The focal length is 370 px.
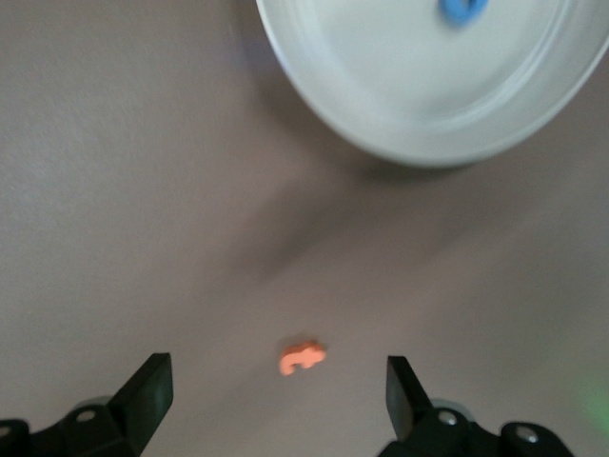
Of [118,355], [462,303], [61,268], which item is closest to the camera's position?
[61,268]

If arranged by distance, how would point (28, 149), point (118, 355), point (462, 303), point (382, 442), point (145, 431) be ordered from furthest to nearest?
1. point (382, 442)
2. point (462, 303)
3. point (118, 355)
4. point (28, 149)
5. point (145, 431)

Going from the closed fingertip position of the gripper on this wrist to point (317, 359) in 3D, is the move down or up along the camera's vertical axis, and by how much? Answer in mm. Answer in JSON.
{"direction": "down", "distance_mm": 31}

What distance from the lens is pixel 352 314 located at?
25.6cm

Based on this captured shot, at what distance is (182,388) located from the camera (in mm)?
255

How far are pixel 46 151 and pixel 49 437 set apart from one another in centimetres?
15.2

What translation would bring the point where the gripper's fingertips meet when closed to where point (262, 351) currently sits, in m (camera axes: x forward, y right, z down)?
(0.091, -0.020, 0.025)

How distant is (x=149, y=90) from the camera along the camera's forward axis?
194 millimetres

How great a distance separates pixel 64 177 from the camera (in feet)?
0.659

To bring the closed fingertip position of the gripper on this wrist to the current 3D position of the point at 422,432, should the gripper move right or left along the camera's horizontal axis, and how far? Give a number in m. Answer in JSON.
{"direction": "right", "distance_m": 0.042}

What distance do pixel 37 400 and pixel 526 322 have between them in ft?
1.152

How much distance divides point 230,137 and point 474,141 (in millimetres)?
140

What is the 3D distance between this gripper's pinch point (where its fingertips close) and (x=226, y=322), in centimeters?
9.0

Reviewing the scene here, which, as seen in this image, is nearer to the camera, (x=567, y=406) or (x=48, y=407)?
(x=48, y=407)

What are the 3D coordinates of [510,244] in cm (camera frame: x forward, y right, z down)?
(25.5, 14.2, 1.0)

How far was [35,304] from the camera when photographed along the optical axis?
0.724 feet

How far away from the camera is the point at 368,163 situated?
0.730 ft

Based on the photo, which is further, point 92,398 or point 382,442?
point 382,442

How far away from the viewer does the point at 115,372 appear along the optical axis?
244 millimetres

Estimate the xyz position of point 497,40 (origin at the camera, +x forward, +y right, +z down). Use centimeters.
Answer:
(20.7, 10.8, -10.7)

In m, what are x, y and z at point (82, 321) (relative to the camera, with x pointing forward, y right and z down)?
(0.228, -0.141, 0.057)

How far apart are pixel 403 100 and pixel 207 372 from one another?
0.712 ft

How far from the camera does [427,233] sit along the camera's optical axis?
244 millimetres

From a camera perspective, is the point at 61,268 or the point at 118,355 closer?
the point at 61,268

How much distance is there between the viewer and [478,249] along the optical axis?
9.97 inches

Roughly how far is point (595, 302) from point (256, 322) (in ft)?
0.853

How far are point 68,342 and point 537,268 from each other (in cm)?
32.3
